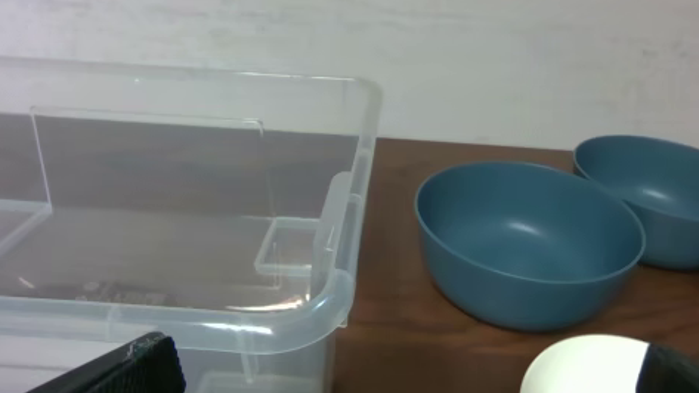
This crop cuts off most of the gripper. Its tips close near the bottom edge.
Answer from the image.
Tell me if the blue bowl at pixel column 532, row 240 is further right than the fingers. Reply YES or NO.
YES
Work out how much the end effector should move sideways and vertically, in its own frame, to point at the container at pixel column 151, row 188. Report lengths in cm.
22.1cm to the left, 9.0cm down
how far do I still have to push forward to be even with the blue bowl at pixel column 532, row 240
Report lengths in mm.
303mm
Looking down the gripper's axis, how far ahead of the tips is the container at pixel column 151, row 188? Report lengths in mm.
312mm
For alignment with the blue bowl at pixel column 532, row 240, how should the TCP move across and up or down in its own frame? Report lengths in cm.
11.4cm to the right, 13.5cm down
